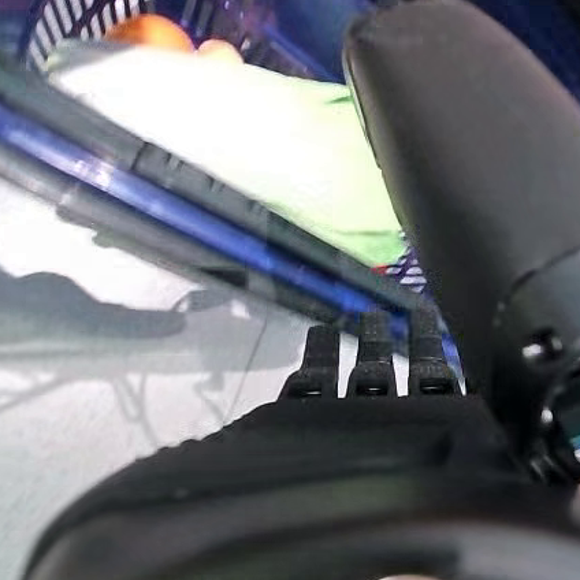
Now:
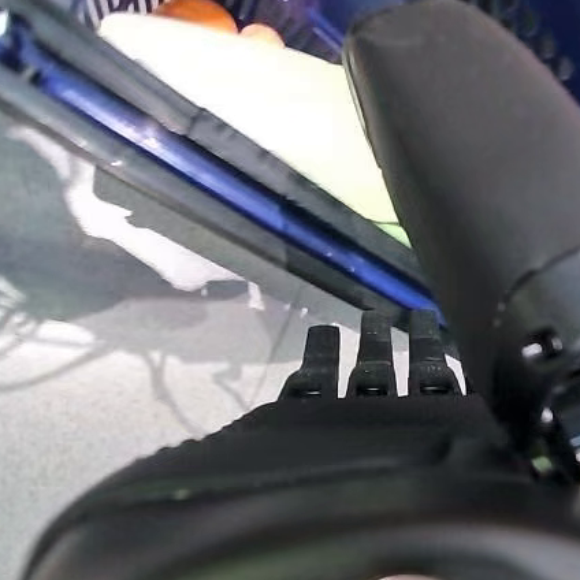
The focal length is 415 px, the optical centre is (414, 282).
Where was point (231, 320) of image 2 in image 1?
[204, 337]
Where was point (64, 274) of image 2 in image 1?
[28, 300]
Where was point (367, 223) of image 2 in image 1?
[319, 241]
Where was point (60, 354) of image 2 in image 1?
[28, 380]
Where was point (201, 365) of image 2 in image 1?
[175, 384]
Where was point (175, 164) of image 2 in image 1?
[122, 197]
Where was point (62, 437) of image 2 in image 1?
[35, 464]
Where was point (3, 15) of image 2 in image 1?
out of view
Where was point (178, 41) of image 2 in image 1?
[129, 65]
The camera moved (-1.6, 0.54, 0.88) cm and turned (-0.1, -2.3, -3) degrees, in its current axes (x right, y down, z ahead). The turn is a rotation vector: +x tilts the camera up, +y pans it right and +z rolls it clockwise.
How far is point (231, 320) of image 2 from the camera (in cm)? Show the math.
Same point in image 1: (204, 337)
Lens distortion: small
With the camera's turn undone = (204, 337) rotated by (0.1, 2.3, 3) degrees = (222, 325)
Disparity in x = 222 - 231 = -9 px, too small to triangulate
Depth by eye ≈ 50.5 cm
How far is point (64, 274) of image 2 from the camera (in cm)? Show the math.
Same point in image 1: (28, 300)
Lens distortion: small
With the camera's turn undone = (28, 300) rotated by (0.1, 2.3, 3) degrees = (58, 280)
Disparity in x = 58 - 64 = -6 px, too small to triangulate
Depth by eye ≈ 42.1 cm
